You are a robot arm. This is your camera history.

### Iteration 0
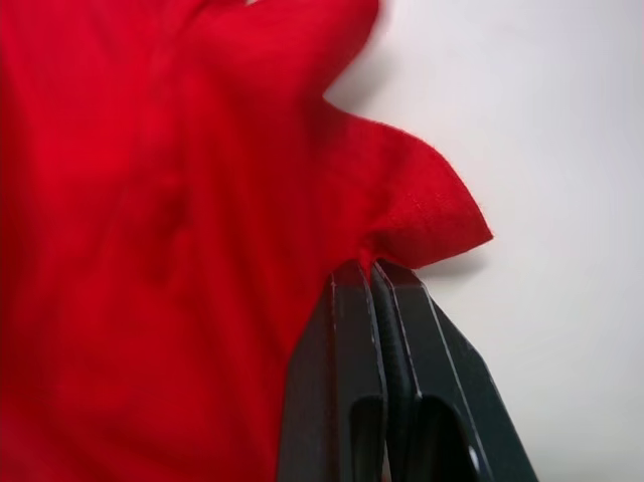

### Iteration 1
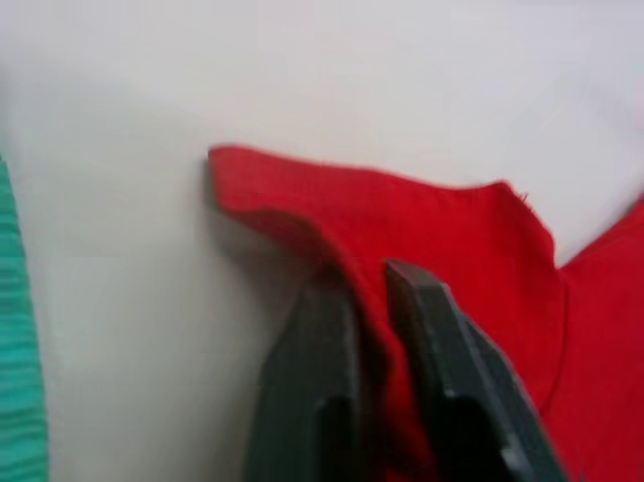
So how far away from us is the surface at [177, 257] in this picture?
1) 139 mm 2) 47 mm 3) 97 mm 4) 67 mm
3)
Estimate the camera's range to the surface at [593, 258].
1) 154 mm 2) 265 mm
1)
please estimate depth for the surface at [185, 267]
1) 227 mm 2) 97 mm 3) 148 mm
2)
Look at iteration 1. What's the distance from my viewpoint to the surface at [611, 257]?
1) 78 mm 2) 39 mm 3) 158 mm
3)
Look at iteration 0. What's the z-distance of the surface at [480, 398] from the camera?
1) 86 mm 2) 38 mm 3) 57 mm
3)
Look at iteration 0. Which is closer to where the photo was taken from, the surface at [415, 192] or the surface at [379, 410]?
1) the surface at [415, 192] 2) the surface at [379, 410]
2)
